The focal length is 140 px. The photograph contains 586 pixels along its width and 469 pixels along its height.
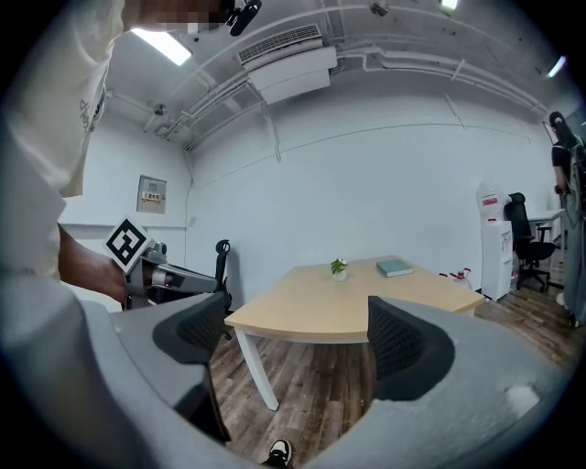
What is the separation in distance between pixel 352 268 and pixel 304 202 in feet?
2.677

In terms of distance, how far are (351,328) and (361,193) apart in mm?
1239

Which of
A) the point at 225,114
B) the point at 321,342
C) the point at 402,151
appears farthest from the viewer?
the point at 225,114

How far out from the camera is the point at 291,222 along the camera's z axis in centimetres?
149.0

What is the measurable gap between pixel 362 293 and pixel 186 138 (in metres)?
3.146

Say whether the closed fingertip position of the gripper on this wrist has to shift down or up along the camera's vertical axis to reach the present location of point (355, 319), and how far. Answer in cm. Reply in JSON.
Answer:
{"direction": "down", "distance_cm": 23.2}

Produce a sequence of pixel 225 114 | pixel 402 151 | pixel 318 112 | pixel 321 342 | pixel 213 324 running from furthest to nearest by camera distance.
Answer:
pixel 225 114, pixel 318 112, pixel 402 151, pixel 321 342, pixel 213 324

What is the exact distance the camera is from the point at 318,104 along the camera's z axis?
1392 mm

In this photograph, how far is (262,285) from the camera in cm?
161.0

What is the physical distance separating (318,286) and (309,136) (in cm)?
158.2

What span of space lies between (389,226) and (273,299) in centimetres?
121.5

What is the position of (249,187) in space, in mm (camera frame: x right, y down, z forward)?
(-545, -579, 1674)

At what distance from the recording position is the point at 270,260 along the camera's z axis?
1.571m

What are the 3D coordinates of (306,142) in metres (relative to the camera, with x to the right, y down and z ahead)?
(0.162, -1.052, 1.442)

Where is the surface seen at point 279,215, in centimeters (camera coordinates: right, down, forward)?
(-14.2, -19.1, 153.5)

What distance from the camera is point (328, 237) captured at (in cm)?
136.2

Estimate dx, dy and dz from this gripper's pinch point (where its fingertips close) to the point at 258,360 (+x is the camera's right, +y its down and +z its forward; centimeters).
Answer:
(-14.6, 52.9, 38.2)

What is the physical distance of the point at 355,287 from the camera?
64.8 centimetres

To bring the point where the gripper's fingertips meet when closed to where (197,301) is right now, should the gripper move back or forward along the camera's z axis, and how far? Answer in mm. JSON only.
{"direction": "back", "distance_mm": 39}

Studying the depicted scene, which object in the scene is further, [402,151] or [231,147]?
[231,147]

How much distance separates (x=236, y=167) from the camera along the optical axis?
1756 millimetres

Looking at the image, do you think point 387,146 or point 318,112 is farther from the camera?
point 318,112

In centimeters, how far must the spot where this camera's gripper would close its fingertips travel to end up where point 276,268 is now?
149.7

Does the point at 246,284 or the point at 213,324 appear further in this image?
the point at 246,284

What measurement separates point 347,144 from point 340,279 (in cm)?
137.9

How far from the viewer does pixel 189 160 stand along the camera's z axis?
2.053 meters

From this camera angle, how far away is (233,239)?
5.750ft
